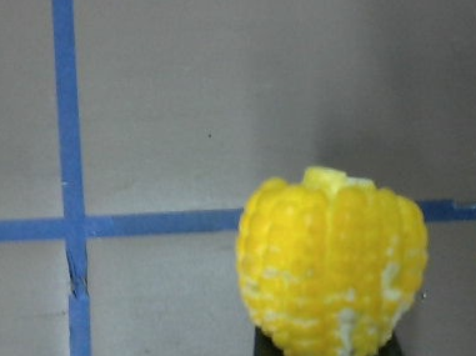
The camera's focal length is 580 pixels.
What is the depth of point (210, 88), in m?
0.275
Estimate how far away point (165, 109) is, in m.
0.275
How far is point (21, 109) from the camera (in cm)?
27.7
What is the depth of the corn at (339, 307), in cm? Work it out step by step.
Actual size ≈ 4.1 cm
Opposite edges: (247, 307), (407, 307)
Size in the image = 407 - 247 = 160 px
Depth = focal length · actual size / size in the image = 580 · 4.1 / 160 = 14.9 cm
